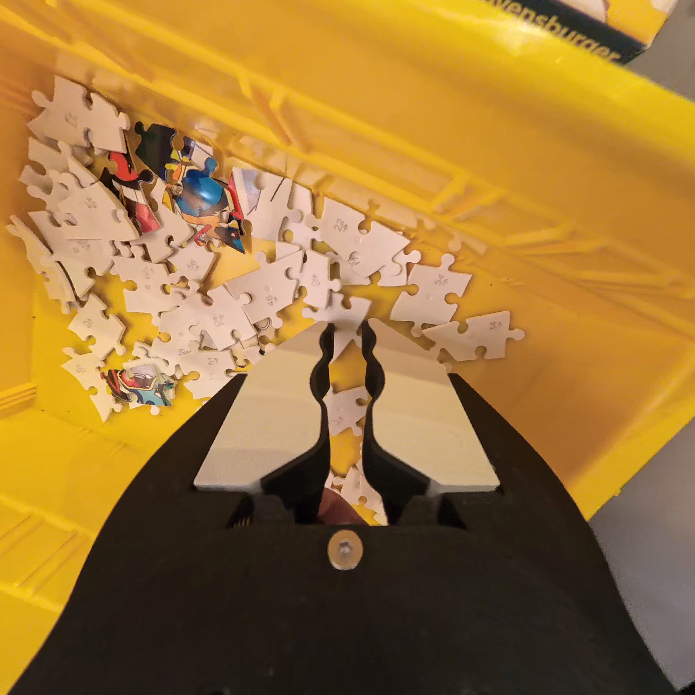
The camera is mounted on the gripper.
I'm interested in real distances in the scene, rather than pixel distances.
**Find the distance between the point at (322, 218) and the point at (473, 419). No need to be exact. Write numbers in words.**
ten centimetres

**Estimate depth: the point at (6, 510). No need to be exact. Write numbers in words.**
fourteen centimetres

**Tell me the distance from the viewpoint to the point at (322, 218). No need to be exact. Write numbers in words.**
twelve centimetres

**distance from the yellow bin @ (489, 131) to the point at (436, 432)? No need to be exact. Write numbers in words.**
six centimetres

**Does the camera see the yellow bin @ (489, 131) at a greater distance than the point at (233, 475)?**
no

